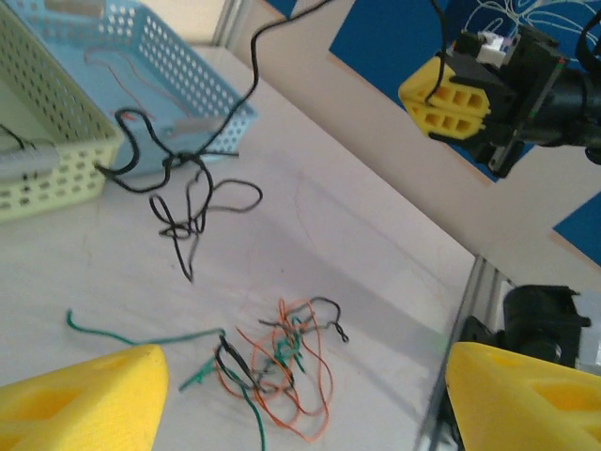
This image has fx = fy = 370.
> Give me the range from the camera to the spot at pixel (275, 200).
about 528 millimetres
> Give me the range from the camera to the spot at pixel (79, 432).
about 61 millimetres
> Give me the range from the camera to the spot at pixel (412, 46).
about 664 millimetres
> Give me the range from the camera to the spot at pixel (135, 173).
about 422 millimetres
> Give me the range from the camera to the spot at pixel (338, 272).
about 487 millimetres
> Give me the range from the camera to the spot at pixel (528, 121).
about 265 millimetres
